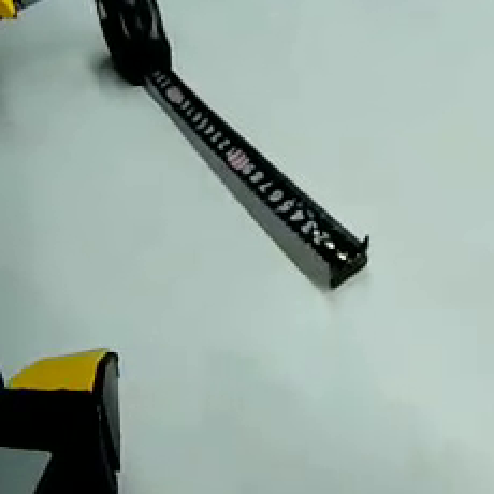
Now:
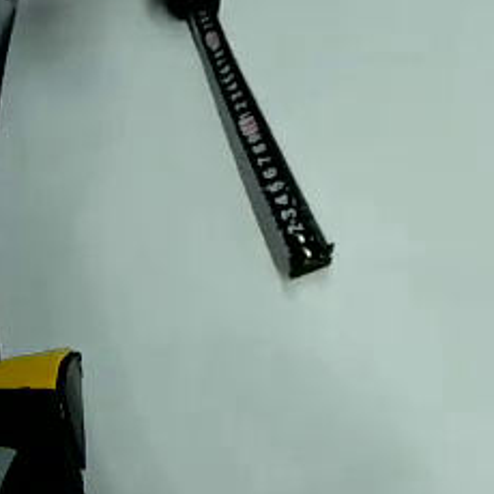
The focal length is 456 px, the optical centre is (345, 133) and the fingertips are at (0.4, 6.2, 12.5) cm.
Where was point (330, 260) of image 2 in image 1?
[366, 259]
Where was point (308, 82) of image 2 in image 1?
[282, 111]
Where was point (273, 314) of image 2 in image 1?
[315, 325]
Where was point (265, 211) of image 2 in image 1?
[282, 230]
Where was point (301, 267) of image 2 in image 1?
[341, 273]
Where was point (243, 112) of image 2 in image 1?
[229, 149]
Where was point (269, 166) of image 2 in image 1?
[273, 189]
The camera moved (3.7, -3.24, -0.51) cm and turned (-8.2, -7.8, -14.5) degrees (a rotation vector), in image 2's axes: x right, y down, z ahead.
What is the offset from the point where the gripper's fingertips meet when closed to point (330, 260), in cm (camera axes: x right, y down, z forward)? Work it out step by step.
Same point in image 1: (366, 259)
Lens distortion: small
Corrected for the turn = (366, 259) rotated by (8.2, 7.8, 14.5) degrees = (403, 201)
Shift in x = 403 - 330 = 73 px
Pixels from centre = 403 - 345 = 58 px
Depth = (focal length * move right - pixels from centre * move ahead) / shift = (456 * 3.7 - 58 * (-0.51)) / 73 = (1687.2 - (-29.58)) / 73 = 1716.78 / 73 = 23.5 cm
Right of the camera ~ -0.8 cm
Down from the camera ~ 6.8 cm
From the fingertips = (right, down, depth) - fingertips = (-0.8, 6.8, 23.5) - (0.4, 6.2, 12.5) = (-1.2, 0.6, 11.0) cm
Between the fingers? no
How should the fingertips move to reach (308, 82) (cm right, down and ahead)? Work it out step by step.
Same point in image 1: (282, 111)
Lens distortion: small
Corrected for the turn = (282, 111) rotated by (8.2, 7.8, 14.5) degrees = (359, 38)
Shift in x = 359 - 308 = 51 px
Pixels from centre = 359 - 345 = 14 px
Depth = (focal length * move right - pixels from centre * move ahead) / shift = (456 * 3.7 - 14 * (-0.51)) / 51 = (1687.2 - (-7.14)) / 51 = 1694.34 / 51 = 33.2 cm
Right of the camera = (x - centre x) * depth / focal length = (308 - 345) * 33.2 / 456 = -2.7 cm
Down from the camera = (y - centre y) * depth / focal length = (82 - 133) * 33.2 / 456 = -3.7 cm
From the fingertips = (right, down, depth) - fingertips = (-2.7, -3.7, 33.2) - (0.4, 6.2, 12.5) = (-3.1, -9.9, 20.7) cm
Between the fingers? no
